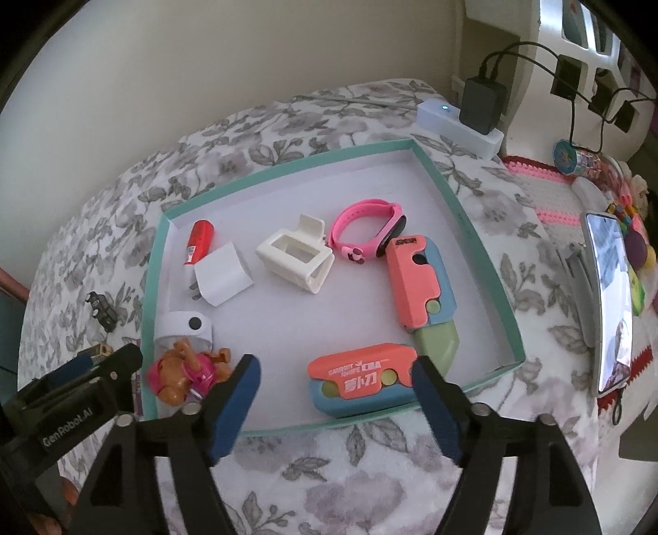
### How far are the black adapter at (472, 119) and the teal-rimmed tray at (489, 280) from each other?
Around 20.1 cm.

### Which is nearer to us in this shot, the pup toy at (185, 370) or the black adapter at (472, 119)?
The pup toy.

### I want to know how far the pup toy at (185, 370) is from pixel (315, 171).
Around 21.8 cm.

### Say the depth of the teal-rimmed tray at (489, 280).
Around 16.3 cm.

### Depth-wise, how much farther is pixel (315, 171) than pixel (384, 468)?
Around 9.9 cm.

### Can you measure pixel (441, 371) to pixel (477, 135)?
Around 26.4 cm.

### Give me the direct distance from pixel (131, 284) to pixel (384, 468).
Around 33.3 cm.

